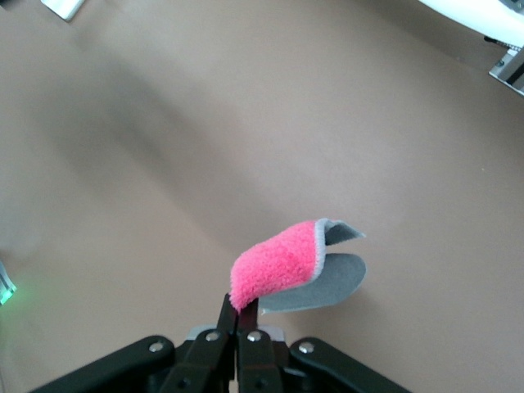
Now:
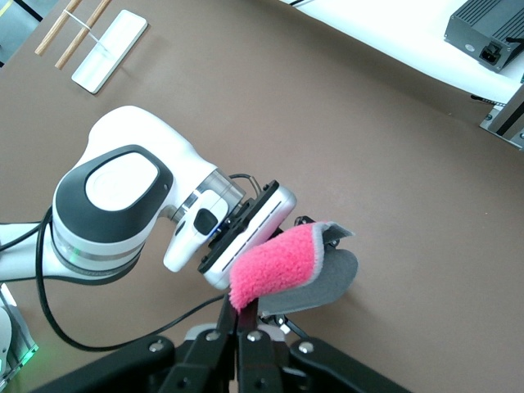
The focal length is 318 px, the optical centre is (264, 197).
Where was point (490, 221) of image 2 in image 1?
[485, 178]
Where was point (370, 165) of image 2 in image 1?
[365, 113]
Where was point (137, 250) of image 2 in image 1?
moved
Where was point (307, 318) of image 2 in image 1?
hidden
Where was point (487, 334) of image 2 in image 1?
[467, 291]
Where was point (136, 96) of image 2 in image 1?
[114, 25]
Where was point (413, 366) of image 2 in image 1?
[389, 319]
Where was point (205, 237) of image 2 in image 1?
moved
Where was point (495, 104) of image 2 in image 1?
[510, 48]
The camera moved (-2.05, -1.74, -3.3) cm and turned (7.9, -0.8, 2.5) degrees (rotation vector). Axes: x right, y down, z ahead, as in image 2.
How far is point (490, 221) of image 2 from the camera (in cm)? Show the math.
Same point in image 1: (485, 178)
Lens distortion: small
Corrected for the turn = (485, 178) rotated by (-7.9, 0.8, -2.5) degrees = (491, 212)
Shift in y = 212 - 221 = -9 px, too small to triangulate
Depth by eye ~ 49.5 cm
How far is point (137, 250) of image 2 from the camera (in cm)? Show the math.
Same point in image 1: it moved, so can't triangulate
Depth by eye ~ 33.0 cm
